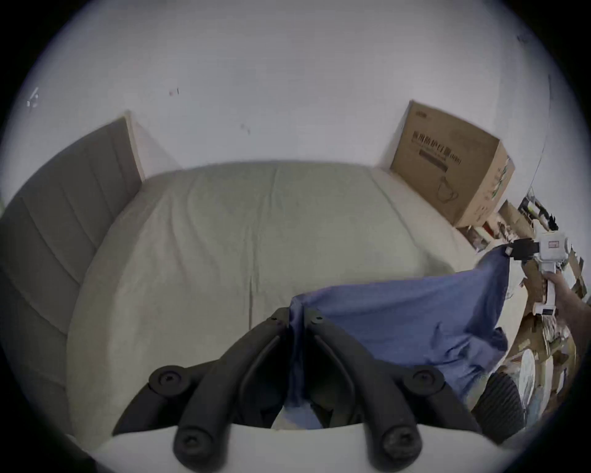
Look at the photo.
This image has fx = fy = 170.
Point column 214, row 338 or point column 323, row 229: which one is farther away from the camera? Format: JSON -> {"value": "point column 323, row 229"}
Is point column 262, row 192 more remote from the camera than point column 415, row 254? Format: JSON -> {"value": true}
From where this photo was taken, how far away is point column 249, row 184? (Unit: metres) Format: JSON -> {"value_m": 0.637}
I wonder if point column 221, row 328 is further away from the camera than point column 434, row 163. Format: JSON -> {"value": false}
I'm wondering how far point column 214, row 338 is from point column 415, row 254. (Unit: metres) Format: JSON -> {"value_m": 0.563}
Checking: how far is point column 262, row 192 from point column 434, row 163? (Unit: metres) Format: JSON -> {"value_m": 0.892}
